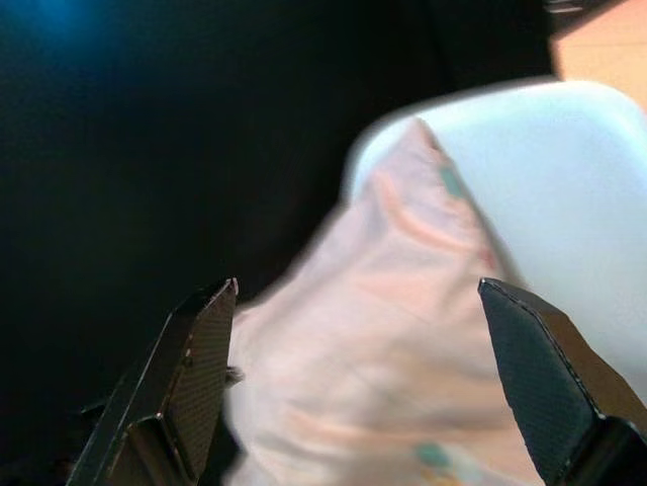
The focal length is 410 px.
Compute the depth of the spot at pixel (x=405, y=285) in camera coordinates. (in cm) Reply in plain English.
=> Measured from the camera, the spot at pixel (x=405, y=285) is 38.1 cm away.
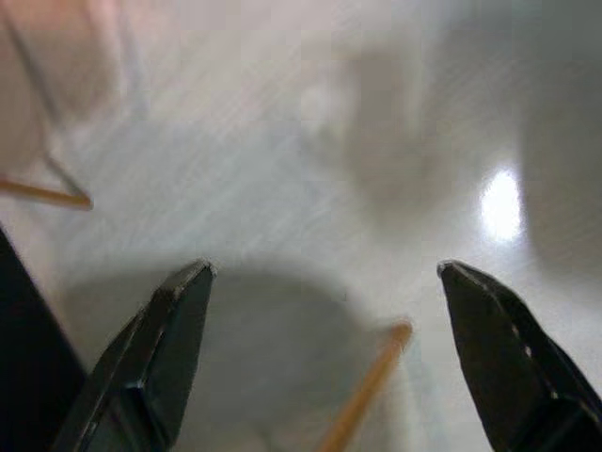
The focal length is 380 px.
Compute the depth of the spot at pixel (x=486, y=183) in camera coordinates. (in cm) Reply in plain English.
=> Measured from the camera, the spot at pixel (x=486, y=183) is 43.2 cm away.
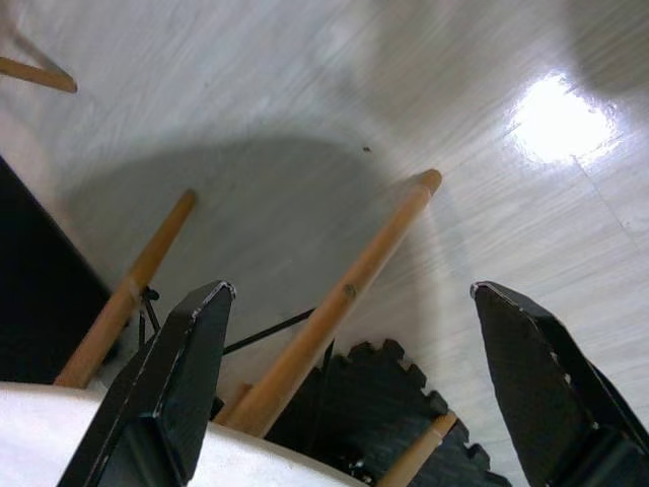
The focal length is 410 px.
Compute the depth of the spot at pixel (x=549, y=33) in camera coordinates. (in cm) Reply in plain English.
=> Measured from the camera, the spot at pixel (x=549, y=33) is 40.2 cm away.
